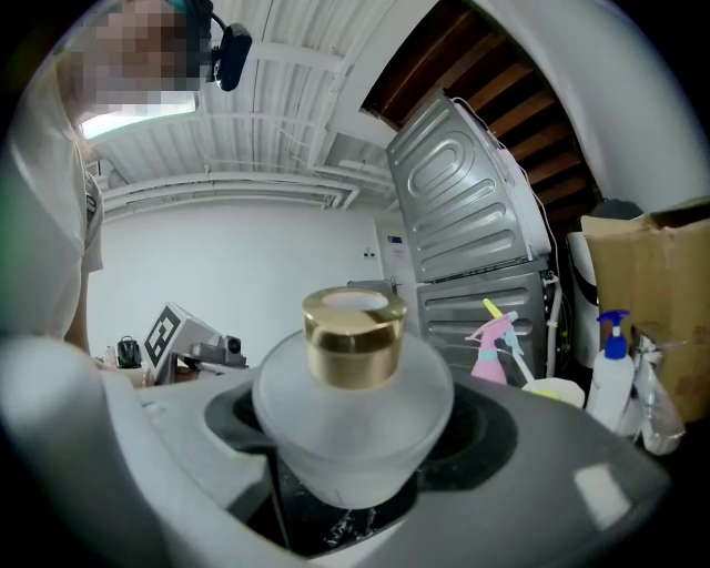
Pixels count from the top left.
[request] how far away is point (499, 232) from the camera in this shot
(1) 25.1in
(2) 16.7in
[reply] 2
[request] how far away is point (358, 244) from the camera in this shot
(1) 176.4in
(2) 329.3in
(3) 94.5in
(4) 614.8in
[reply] 3
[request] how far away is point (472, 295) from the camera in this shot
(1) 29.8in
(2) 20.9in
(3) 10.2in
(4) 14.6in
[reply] 2
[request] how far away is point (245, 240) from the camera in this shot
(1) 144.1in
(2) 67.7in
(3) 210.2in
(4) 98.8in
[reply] 2
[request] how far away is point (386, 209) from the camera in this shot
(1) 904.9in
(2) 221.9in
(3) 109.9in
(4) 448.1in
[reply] 3
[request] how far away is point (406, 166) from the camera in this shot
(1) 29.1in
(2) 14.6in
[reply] 1
